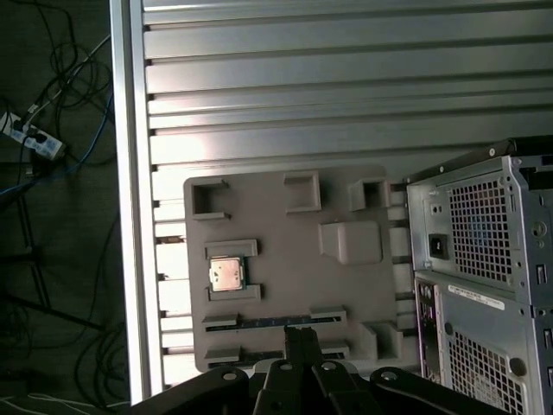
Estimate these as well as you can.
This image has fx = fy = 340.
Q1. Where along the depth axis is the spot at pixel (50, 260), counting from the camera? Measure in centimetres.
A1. Around 119.1 cm.

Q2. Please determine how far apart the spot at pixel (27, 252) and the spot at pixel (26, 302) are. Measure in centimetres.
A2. Around 25.2 cm.

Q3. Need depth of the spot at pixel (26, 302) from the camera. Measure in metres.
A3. Around 1.001 m.

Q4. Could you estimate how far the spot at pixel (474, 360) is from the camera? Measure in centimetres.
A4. Around 26.3 cm.

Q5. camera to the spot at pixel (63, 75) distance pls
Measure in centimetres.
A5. Around 121.7 cm.

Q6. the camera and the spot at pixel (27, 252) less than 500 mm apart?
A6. No.

